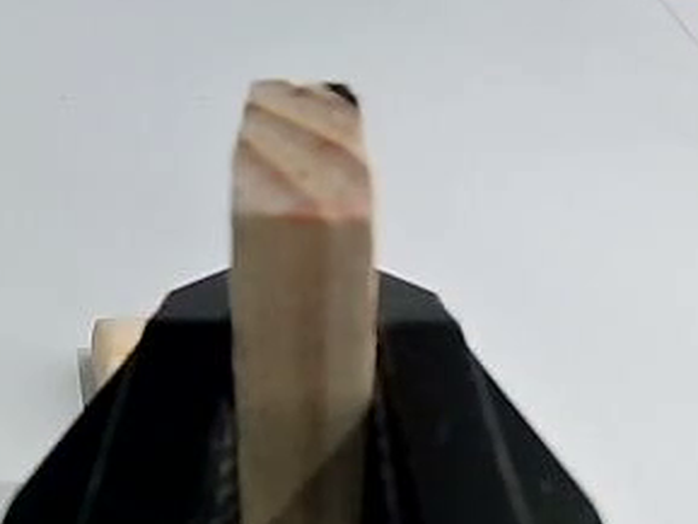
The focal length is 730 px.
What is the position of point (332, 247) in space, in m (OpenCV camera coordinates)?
(-0.001, -0.001, 0.061)

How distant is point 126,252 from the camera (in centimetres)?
24.5

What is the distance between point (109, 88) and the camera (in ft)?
0.983

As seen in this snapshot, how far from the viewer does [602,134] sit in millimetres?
343

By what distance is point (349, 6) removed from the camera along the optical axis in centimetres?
37.9

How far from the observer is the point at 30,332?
218 millimetres

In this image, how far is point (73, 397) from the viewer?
0.207 meters

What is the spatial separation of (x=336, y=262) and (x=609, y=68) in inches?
14.25

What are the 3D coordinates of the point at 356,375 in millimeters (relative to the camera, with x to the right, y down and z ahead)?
(1, 10, 65)

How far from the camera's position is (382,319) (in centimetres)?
7.5

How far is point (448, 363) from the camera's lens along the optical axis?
7.1cm

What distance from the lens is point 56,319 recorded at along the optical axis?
8.75 inches

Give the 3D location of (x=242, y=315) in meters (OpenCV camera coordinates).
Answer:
(-0.009, 0.005, 0.063)
